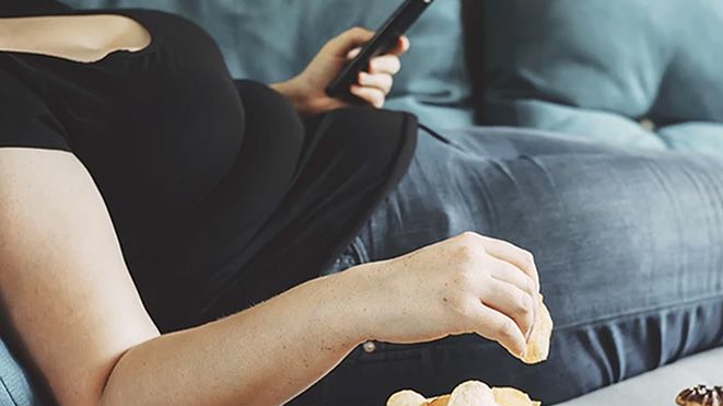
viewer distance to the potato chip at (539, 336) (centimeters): 124.5
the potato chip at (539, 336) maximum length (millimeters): 46
